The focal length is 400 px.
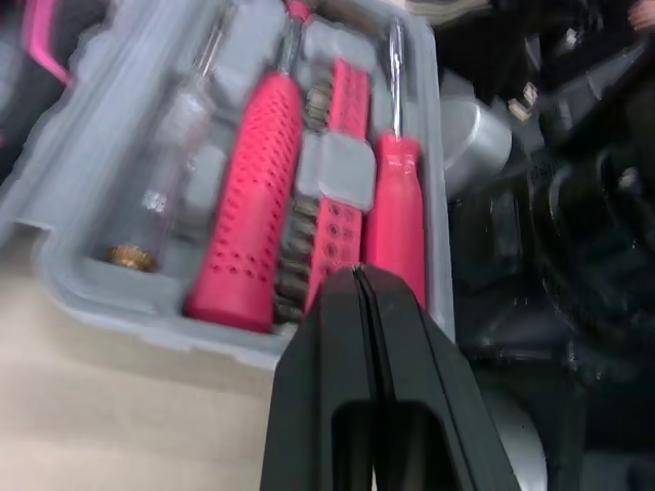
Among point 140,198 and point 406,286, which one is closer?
point 406,286

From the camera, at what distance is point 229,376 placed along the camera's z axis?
110 mm

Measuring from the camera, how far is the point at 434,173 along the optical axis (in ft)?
0.459

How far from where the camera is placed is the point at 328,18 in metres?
0.172

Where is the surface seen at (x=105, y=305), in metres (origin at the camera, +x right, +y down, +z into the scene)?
(-0.050, 0.014, 0.089)

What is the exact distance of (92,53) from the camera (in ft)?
0.375

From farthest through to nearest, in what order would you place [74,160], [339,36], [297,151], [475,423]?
[339,36] > [297,151] > [74,160] > [475,423]

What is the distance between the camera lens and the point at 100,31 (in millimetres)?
121

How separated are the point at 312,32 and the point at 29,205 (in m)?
0.116

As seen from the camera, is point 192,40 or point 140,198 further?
point 192,40

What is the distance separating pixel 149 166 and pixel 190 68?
0.039 meters

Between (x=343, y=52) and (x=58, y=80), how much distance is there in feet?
0.318

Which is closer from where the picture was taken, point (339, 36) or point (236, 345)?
point (236, 345)

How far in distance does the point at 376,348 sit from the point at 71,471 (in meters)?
0.081

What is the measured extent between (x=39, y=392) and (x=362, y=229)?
0.311ft

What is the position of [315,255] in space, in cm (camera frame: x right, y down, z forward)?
(-0.3, 0.3, 11.3)

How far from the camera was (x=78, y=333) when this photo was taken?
0.100 m

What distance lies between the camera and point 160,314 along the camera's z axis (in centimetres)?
9.3

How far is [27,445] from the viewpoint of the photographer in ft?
0.290

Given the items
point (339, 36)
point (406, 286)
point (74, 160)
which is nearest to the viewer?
point (406, 286)

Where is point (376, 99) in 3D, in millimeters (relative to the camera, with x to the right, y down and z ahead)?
(18, -55, 151)

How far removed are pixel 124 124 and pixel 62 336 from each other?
5.8cm

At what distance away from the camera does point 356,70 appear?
6.00 inches
